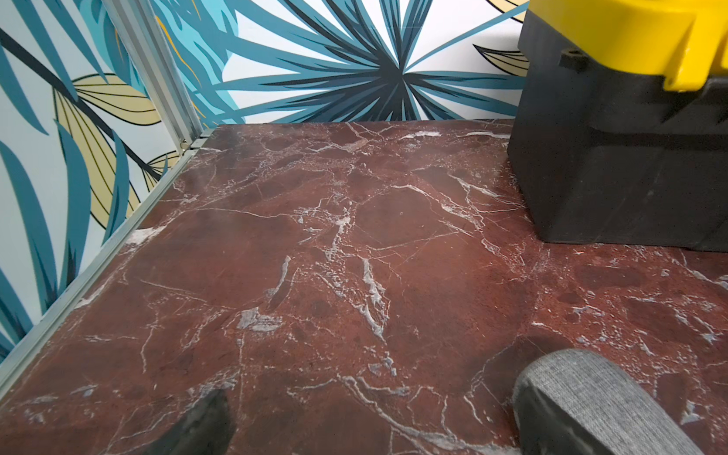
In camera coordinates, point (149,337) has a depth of 20.6 cm.
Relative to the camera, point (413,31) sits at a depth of 36.7 cm.
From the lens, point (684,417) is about 15.4 cm away.
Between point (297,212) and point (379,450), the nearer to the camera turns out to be point (379,450).
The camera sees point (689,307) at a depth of 19.8 cm.
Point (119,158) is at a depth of 36.2 cm.
